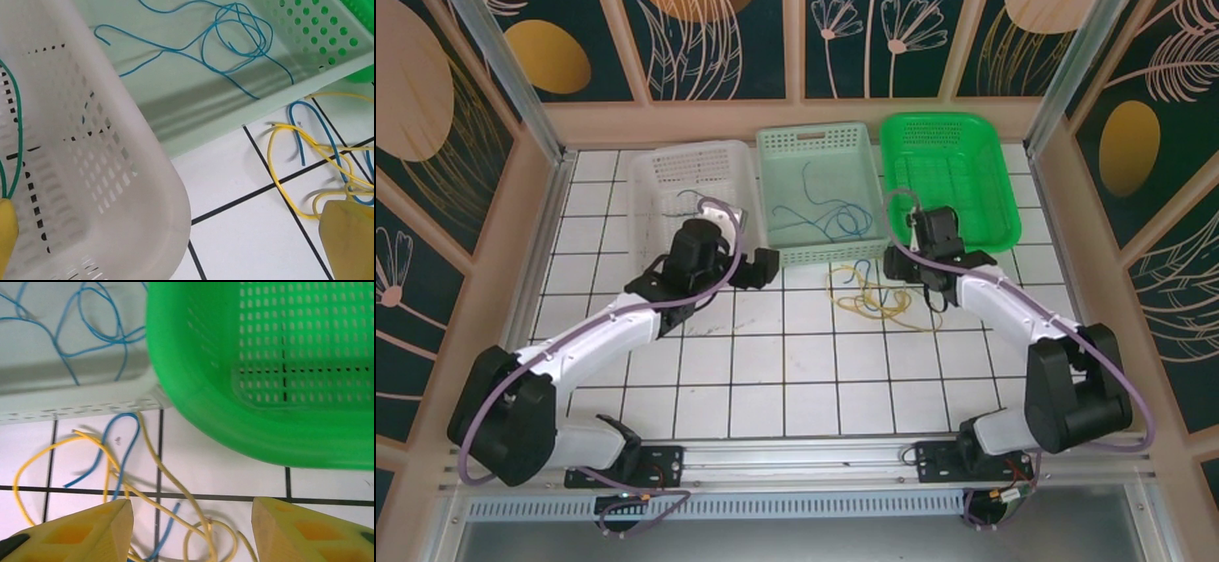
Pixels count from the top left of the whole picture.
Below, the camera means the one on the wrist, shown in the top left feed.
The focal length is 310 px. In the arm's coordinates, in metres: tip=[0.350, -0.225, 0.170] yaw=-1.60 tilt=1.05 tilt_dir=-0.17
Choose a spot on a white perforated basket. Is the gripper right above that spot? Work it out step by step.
White perforated basket: at (149, 170)
Where the gripper would land: (135, 245)
Offset right in the image ≈ 0.004 m
Offset up in the image ≈ 0.034 m
Image right, in the arm's axes = (cos(yaw), sin(yaw)) = (cos(-1.60), sin(-1.60)) = (-0.029, -1.000)
Image up, in the arm's axes = (-sin(yaw), cos(yaw)) = (1.000, -0.029)
Move = offset right · image right + offset up · image up = 0.004 · (-0.029, -1.000) + 0.034 · (1.000, -0.029) = (0.034, -0.005) m
New position = tip + move = (0.350, -0.225) + (0.034, -0.005) = (0.384, -0.230) m
Length of the move = √(0.034² + (-0.005)²) = 0.034 m
Lined up (within 0.02 m)? 0.034 ≥ 0.02, so no
